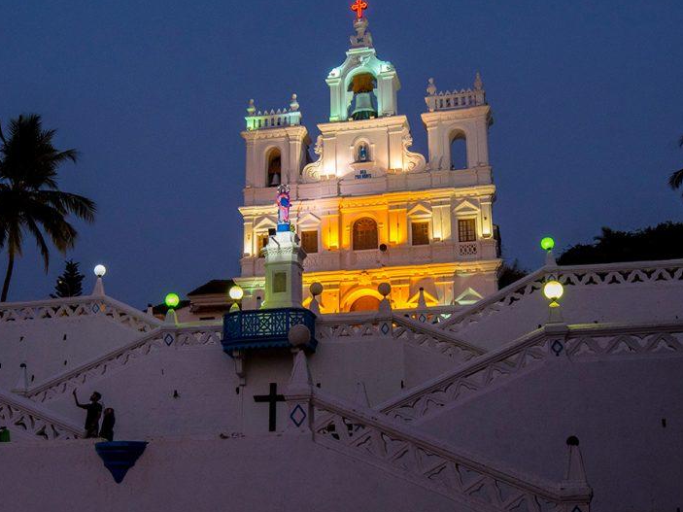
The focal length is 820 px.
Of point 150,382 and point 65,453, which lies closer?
point 65,453

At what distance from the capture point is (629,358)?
14747 mm

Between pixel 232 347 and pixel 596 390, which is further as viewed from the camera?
pixel 232 347

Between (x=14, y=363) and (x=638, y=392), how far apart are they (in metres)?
18.4

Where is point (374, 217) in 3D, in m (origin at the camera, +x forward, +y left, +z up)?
(39.00, -1.55, 1.84)

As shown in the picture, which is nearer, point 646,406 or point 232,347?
point 646,406

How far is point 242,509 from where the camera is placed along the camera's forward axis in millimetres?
10402

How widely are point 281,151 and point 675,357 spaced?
28.9m

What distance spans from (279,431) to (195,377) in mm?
11028

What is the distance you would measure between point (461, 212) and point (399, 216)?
287 centimetres

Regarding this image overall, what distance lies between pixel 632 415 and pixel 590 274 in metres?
8.88

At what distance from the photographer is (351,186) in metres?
39.5

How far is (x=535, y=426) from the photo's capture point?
1463cm

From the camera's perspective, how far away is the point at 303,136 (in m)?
41.8

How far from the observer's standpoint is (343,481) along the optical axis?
34.0 feet

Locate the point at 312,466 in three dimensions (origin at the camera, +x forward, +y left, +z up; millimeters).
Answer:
(10490, 375, -2709)

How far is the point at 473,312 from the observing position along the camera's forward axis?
72.8 ft

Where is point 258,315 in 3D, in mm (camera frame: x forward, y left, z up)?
(21007, 2123, -1521)

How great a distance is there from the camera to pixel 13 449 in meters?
11.3

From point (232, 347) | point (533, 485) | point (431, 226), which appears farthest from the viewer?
point (431, 226)

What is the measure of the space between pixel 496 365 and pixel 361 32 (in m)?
31.0

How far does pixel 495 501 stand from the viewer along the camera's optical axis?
9.98 meters

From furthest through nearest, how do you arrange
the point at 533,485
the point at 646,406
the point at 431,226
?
the point at 431,226 > the point at 646,406 > the point at 533,485
